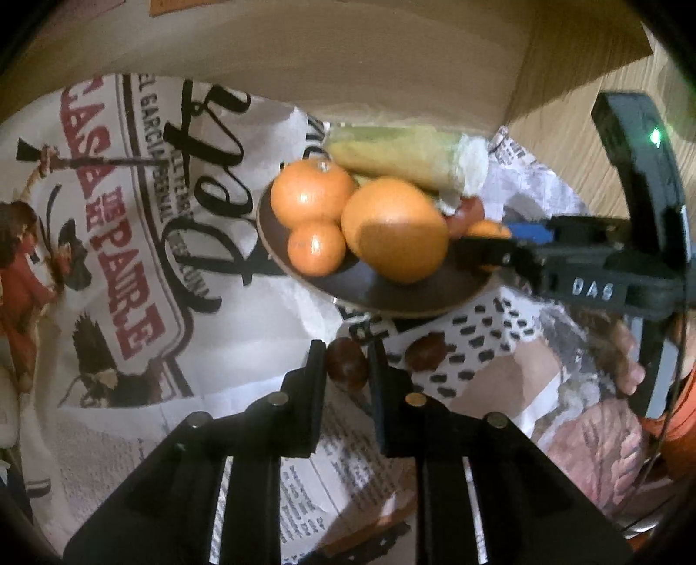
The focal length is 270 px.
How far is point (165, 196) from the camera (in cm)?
16.9
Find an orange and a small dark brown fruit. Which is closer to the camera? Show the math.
Orange: at (312, 189), depth ≈ 16.3 cm
Small dark brown fruit: at (346, 363), depth ≈ 11.3 cm
Depths: 11.3 < 16.3
Closer to the camera: small dark brown fruit
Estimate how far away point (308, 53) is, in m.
0.211
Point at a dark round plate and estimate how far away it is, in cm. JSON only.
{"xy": [353, 285], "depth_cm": 16.6}
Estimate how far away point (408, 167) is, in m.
0.138
